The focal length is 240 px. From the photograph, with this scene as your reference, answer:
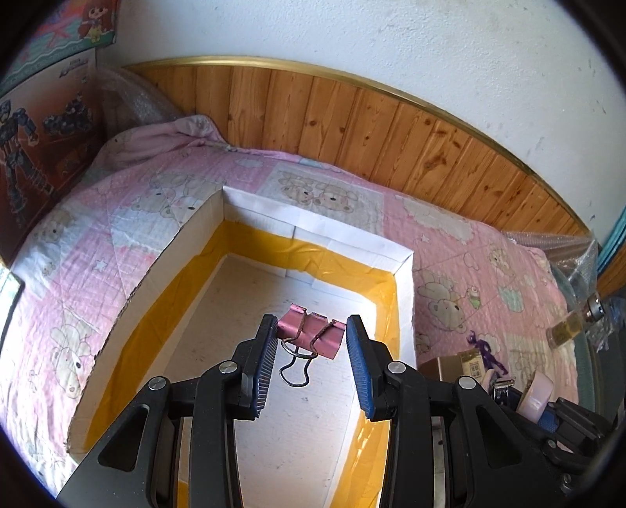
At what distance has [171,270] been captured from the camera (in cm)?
19.7

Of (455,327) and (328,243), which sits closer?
(328,243)

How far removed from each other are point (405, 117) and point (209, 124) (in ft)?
1.486

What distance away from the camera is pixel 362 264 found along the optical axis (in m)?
0.273

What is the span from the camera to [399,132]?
455mm

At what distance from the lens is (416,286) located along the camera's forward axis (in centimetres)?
37.6

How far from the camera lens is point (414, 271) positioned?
1.303ft

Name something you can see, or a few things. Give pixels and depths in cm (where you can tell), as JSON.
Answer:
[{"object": "wooden panel", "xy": [352, 117], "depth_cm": 45.2}, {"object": "white cardboard box", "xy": [313, 231], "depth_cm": 25.8}, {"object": "pink binder clip", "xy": [313, 334], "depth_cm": 11.6}, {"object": "small bottle", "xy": [571, 324]}]

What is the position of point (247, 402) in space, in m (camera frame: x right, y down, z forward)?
(-0.019, 0.044, 0.063)

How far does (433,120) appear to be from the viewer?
1.354 ft

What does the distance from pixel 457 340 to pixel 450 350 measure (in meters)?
0.029

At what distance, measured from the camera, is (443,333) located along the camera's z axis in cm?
32.8

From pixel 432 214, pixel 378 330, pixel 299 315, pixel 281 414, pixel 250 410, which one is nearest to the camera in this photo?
pixel 250 410

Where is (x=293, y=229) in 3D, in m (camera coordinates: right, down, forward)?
(-0.018, -0.032, 0.265)

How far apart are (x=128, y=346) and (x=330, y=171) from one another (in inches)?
20.59

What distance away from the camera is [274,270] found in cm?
32.9

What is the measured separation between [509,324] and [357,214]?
410 mm

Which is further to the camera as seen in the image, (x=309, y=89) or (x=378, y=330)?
(x=309, y=89)
